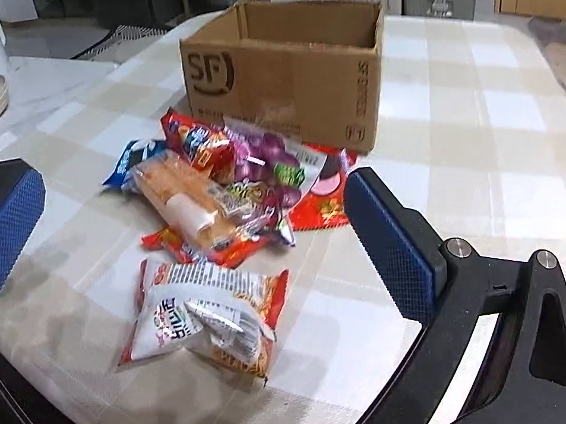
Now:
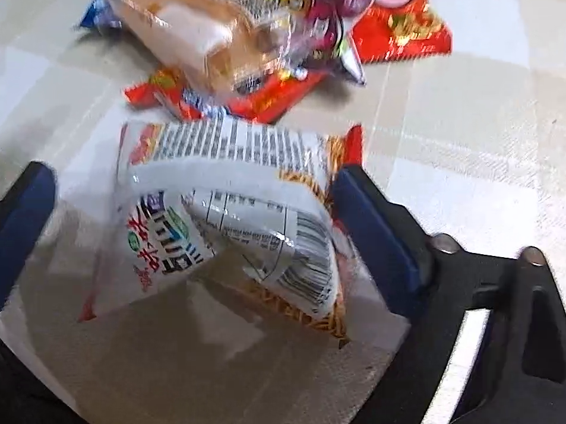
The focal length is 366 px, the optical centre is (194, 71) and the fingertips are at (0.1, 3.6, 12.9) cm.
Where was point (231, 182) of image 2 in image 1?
[208, 296]
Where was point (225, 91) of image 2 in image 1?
[208, 247]
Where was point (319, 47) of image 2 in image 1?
[267, 223]
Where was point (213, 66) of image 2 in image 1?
[202, 235]
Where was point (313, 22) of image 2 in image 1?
[265, 209]
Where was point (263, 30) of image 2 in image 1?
[232, 216]
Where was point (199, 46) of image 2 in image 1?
[194, 225]
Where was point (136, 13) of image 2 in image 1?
[153, 191]
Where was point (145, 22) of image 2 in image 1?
[160, 199]
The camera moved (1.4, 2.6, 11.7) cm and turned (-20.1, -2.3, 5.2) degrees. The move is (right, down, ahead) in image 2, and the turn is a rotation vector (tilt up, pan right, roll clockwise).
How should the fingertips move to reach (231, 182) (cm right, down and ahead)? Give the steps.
Match in image 1: (208, 296)
Lens distortion: too large to triangulate
Estimated depth ≈ 10.6 cm
Right of the camera = (x - centre x) · depth / focal length = (231 - 194) · 10.6 / 366 = 1.1 cm
Down from the camera = (y - centre y) · depth / focal length = (182 - 71) · 10.6 / 366 = 3.2 cm
From the fingertips = (right, down, depth) - fingertips = (1.1, 3.2, 10.6) - (0.1, 3.6, 12.9) = (1.0, -0.4, -2.3) cm
Between the fingers? yes
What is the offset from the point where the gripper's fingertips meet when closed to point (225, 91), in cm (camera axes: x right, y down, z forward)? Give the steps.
Match in image 1: (208, 247)
Lens distortion: too large to triangulate
Estimated depth ≈ 15.2 cm
Right of the camera = (x - centre x) · depth / focal length = (225 - 194) · 15.2 / 366 = 1.3 cm
Down from the camera = (y - centre y) · depth / focal length = (91 - 71) · 15.2 / 366 = 0.8 cm
From the fingertips = (right, down, depth) - fingertips = (1.3, 0.8, 15.2) - (0.1, 3.6, 12.9) = (1.2, -2.8, 2.3) cm
Between the fingers? no
